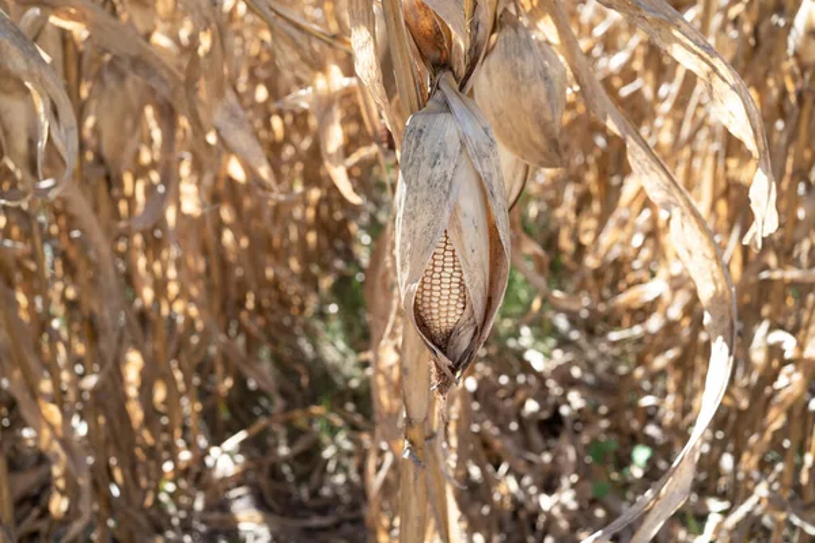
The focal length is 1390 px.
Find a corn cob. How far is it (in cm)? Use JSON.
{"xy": [440, 293], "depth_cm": 101.1}
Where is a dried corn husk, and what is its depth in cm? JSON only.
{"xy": [451, 231], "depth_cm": 99.4}
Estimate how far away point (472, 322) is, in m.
1.009
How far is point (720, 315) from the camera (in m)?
1.189
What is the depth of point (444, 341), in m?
1.016
